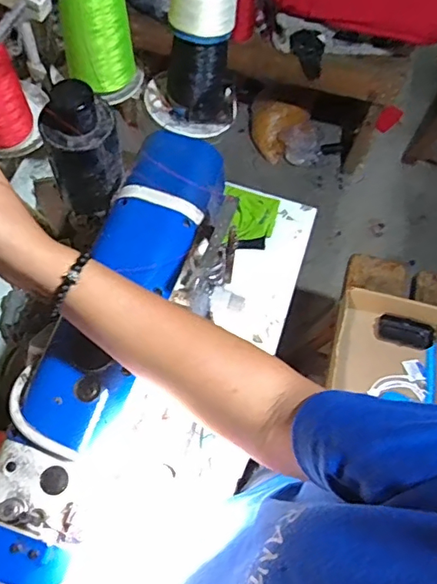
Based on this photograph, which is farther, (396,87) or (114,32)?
(396,87)

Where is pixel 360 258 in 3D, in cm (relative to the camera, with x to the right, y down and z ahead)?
(30.8, -7.1, 112.1)

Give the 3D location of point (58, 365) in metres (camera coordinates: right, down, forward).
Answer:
(-0.149, 0.068, 0.454)

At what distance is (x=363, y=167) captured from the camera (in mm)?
1840

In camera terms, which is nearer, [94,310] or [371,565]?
[371,565]

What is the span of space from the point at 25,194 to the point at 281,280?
1.558 ft

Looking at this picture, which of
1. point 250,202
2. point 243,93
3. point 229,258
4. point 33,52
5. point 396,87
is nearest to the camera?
point 229,258

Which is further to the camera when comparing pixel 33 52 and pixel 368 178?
pixel 368 178

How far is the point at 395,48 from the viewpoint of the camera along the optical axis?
1487 millimetres

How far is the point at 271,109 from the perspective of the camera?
1854mm

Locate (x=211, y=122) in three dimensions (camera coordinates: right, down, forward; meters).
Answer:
(-0.011, -0.221, 0.680)

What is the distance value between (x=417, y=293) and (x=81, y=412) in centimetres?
85.6

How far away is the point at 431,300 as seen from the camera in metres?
1.084

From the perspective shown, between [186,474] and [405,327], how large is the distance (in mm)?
558

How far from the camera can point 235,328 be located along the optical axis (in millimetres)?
819

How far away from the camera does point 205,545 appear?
2.314 ft

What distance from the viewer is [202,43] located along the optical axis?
61.3cm

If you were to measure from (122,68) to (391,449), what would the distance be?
0.599 m

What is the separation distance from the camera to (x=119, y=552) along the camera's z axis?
2.227ft

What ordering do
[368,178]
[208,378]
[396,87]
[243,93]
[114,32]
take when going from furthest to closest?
1. [243,93]
2. [368,178]
3. [396,87]
4. [114,32]
5. [208,378]

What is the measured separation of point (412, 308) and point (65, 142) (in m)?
0.775

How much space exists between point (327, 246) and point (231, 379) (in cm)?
146.3

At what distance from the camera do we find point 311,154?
1849mm
